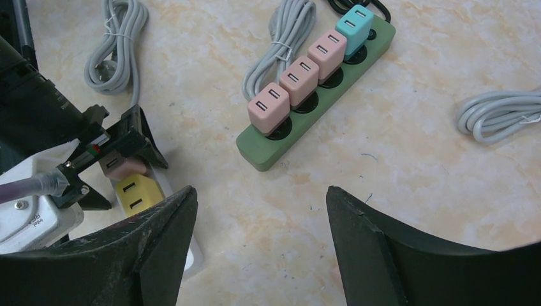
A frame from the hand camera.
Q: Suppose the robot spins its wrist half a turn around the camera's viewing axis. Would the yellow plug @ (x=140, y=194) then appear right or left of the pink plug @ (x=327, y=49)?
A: Right.
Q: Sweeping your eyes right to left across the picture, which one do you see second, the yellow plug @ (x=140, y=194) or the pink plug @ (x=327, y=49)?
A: The yellow plug.
